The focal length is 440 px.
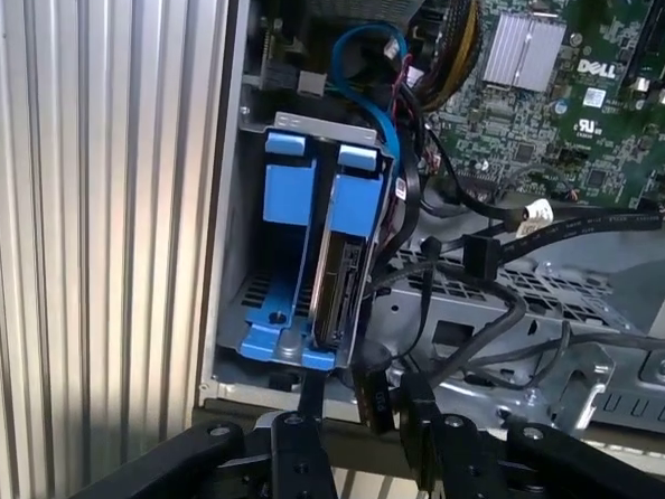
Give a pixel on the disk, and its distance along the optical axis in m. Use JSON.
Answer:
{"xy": [345, 274], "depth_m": 0.216}

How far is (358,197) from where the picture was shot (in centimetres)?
19.8

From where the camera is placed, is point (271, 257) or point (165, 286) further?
point (165, 286)

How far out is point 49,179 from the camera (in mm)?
358

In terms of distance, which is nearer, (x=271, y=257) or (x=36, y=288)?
(x=271, y=257)

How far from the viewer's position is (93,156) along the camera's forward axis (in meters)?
0.351

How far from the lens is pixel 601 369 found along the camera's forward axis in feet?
0.725

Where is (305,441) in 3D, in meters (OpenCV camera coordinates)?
(-0.006, 0.044, 0.100)

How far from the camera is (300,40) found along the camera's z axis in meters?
0.219

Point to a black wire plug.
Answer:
(375, 398)

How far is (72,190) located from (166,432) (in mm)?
219

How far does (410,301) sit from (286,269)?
0.100m

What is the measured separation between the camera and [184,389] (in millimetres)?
251

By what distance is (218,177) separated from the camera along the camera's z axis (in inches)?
7.31

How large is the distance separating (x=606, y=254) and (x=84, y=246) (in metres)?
0.436

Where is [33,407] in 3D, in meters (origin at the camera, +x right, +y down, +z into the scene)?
(-0.300, 0.159, 0.434)

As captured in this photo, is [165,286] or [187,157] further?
[165,286]

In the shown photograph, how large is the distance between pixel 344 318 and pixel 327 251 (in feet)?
0.121

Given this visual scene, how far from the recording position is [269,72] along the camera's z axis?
0.647 feet
